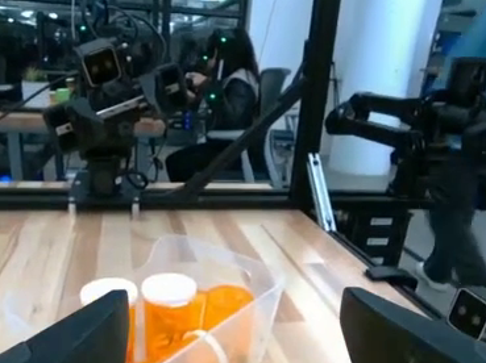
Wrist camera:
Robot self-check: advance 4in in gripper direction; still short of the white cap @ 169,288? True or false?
true
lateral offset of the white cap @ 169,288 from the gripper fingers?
left 38mm
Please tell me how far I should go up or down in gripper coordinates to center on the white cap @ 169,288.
down 110mm
